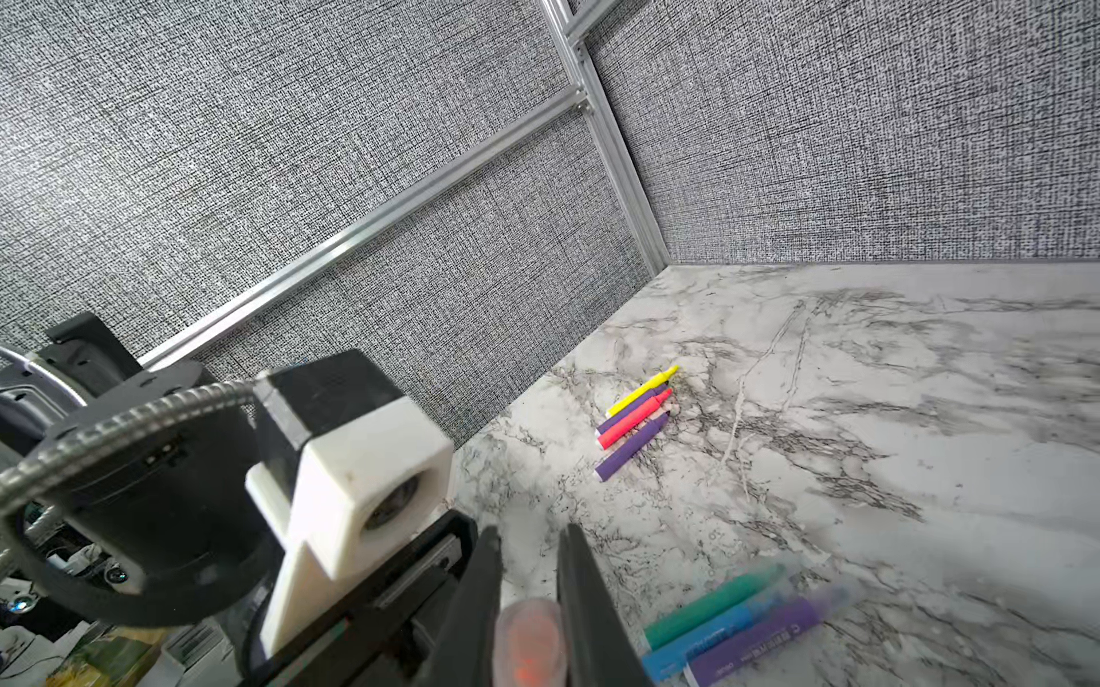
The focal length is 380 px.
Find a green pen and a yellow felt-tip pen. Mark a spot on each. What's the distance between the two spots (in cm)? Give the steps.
Green pen: pixel (769, 568), depth ≈ 29.6 cm
Yellow felt-tip pen: pixel (659, 380), depth ≈ 53.6 cm
Difference in the image plane ≈ 10.9 cm
Depth difference = 53.6 - 29.6 = 24.0 cm
Total distance = sqrt(difference in the image plane^2 + depth difference^2) = sqrt(10.9^2 + 24.0^2) = 26.4 cm
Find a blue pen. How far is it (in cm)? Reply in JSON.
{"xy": [696, 645], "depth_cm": 27.8}
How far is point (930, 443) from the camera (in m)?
0.31
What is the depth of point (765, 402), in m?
0.43
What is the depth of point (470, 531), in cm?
16.4
